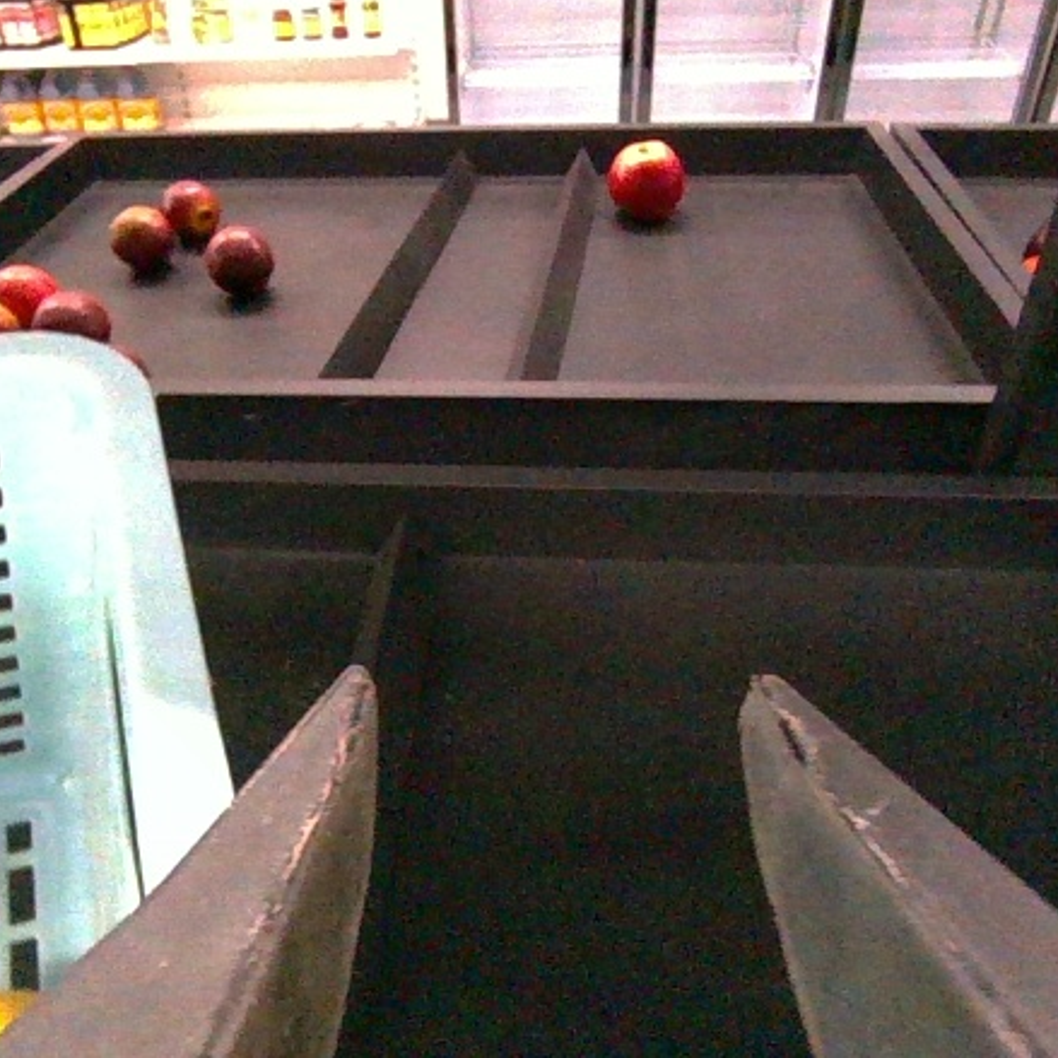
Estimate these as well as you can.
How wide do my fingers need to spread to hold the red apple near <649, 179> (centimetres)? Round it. Approximately 9 centimetres
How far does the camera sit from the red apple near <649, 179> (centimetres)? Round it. Approximately 113 centimetres
